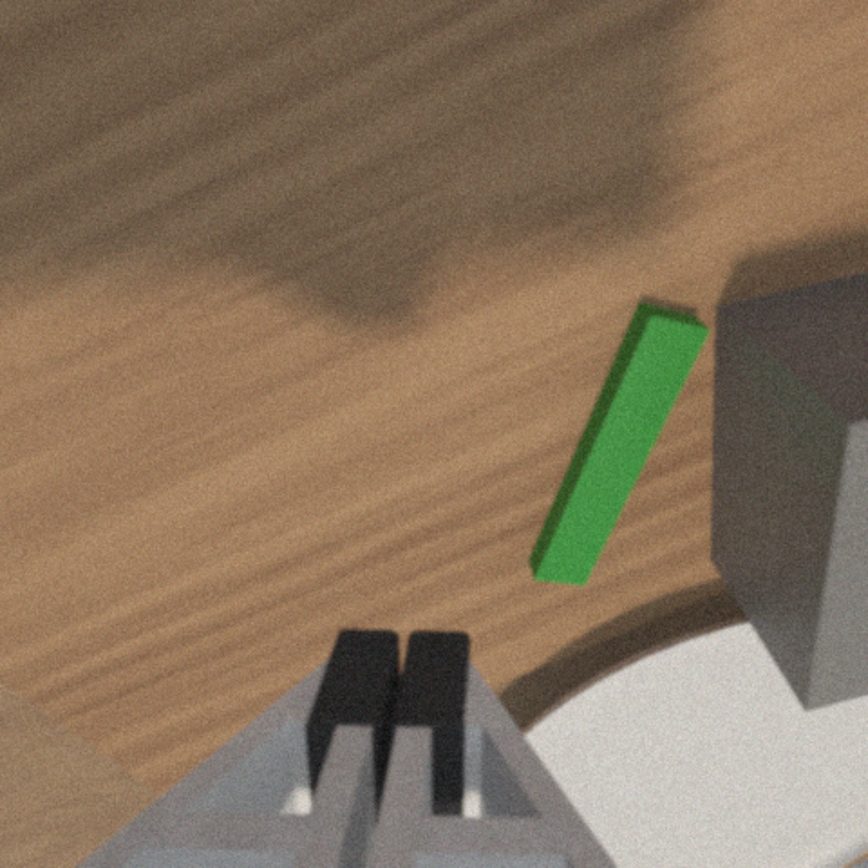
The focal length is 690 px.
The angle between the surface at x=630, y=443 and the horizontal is 0 deg.
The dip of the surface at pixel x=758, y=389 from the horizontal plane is 90 deg.
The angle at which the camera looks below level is 57 deg.
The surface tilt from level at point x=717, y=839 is 0 deg.
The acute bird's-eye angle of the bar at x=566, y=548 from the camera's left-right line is 75 deg.
